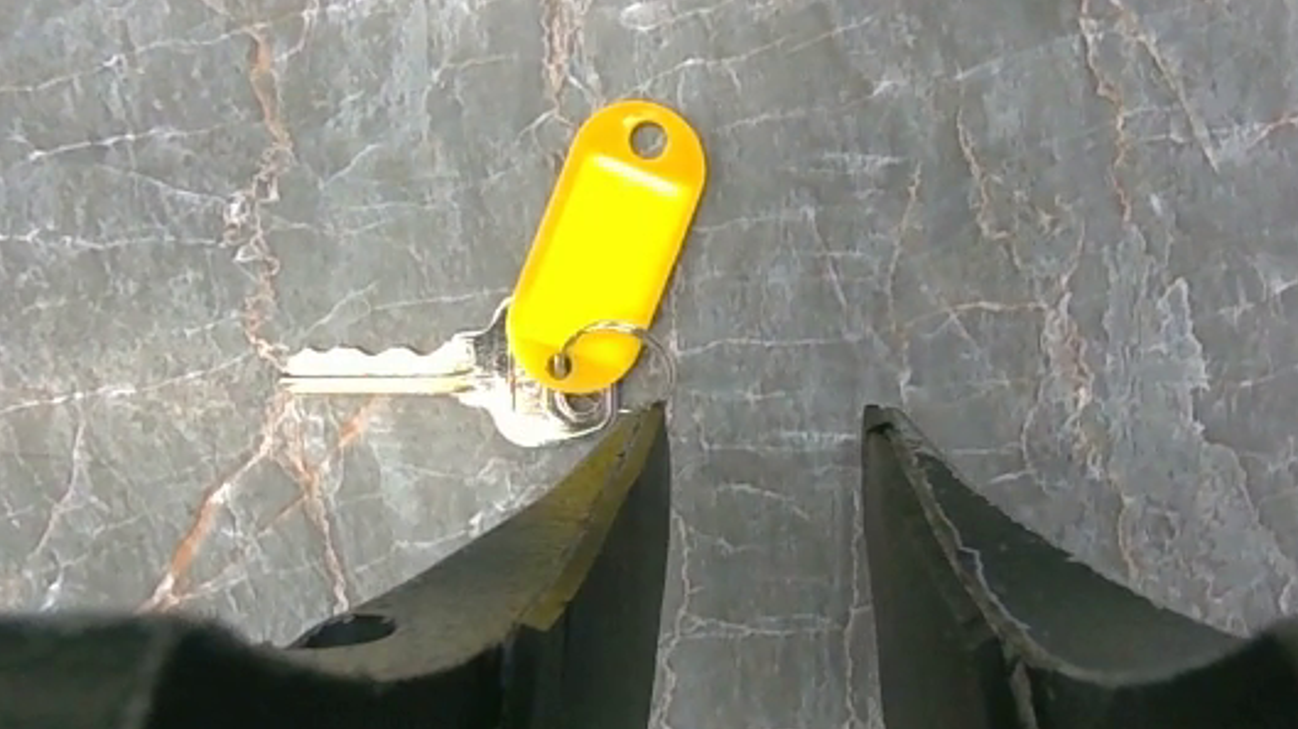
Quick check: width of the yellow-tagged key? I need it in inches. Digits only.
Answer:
0.9
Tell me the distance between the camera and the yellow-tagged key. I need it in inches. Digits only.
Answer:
6.6
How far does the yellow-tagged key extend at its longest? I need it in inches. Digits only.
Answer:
1.9
